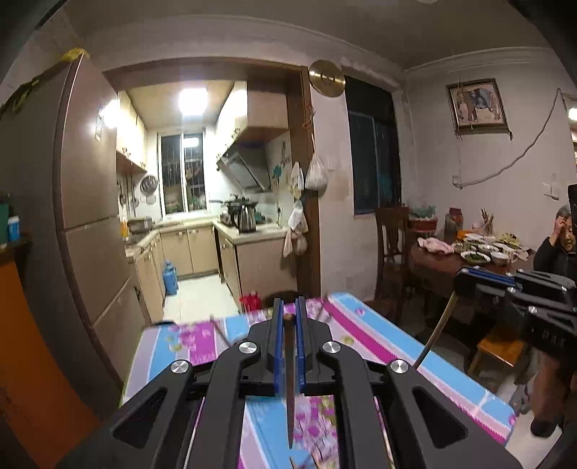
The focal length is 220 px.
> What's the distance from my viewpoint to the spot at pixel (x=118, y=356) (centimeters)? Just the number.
65
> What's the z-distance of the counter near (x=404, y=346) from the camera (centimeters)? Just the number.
50
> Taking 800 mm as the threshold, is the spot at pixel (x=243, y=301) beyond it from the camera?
Yes.
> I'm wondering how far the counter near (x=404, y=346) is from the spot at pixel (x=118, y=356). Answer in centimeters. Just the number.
107
